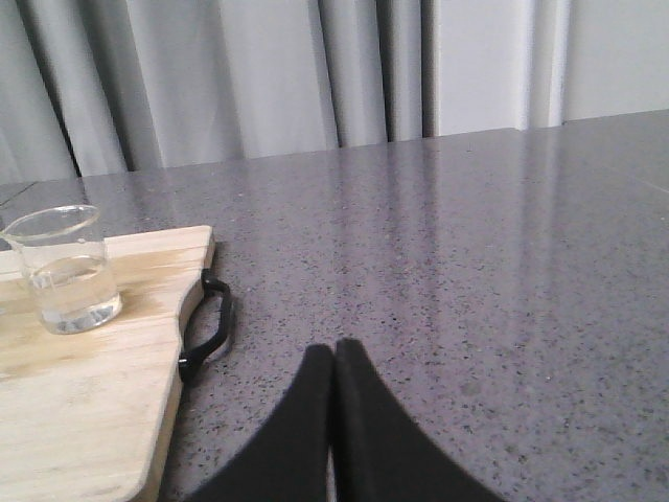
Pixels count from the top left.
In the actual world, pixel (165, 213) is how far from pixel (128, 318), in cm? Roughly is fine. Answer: ~25 cm
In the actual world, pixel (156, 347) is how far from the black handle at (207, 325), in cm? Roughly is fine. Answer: ~5 cm
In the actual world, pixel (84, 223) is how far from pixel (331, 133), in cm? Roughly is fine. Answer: ~49 cm
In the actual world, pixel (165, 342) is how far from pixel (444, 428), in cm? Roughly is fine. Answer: ~15 cm
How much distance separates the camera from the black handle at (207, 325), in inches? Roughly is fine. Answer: ~13 in
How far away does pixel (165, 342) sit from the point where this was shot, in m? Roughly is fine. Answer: ~0.27 m
